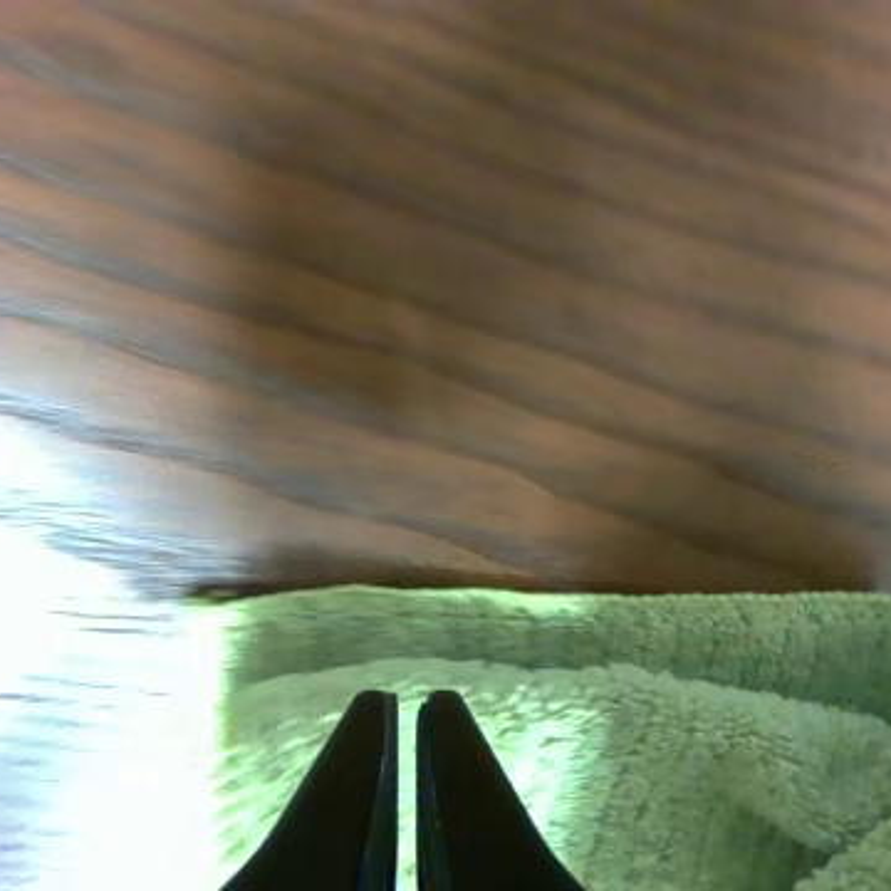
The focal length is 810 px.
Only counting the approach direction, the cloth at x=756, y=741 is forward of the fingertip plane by 0.04m.
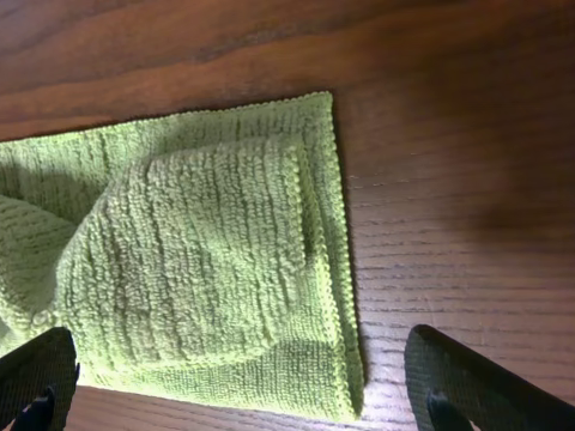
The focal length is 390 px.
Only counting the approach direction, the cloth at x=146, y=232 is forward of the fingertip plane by 0.05m.
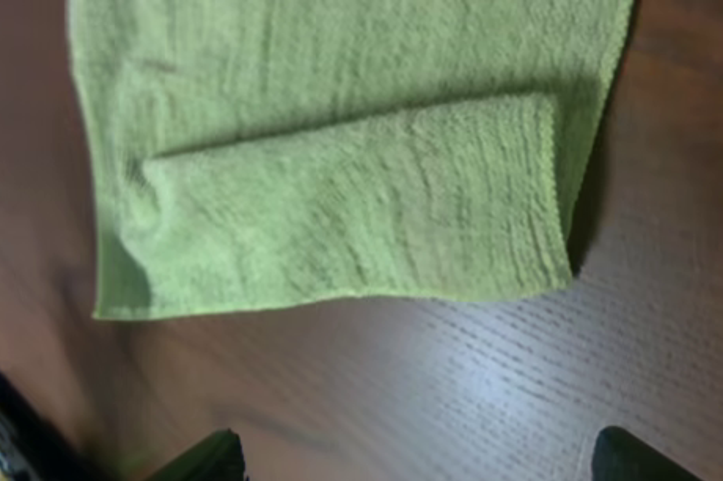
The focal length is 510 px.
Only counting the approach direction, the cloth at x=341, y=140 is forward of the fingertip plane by 0.12m.
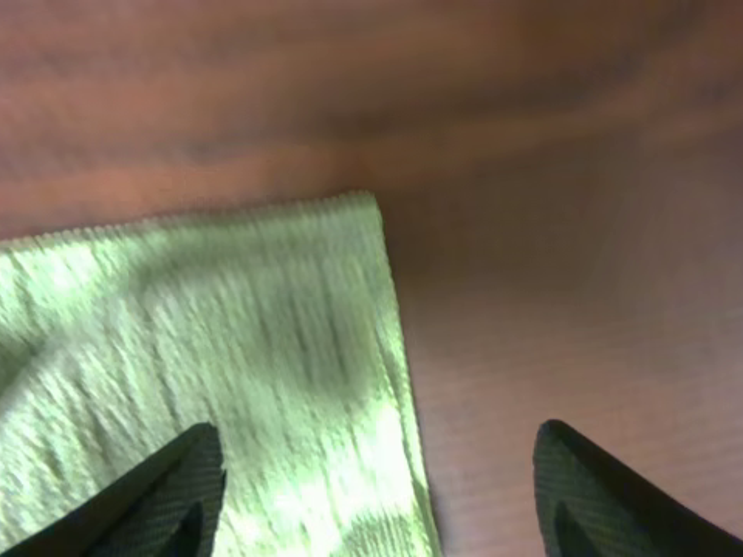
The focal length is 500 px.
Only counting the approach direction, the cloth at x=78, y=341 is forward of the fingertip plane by 0.05m.
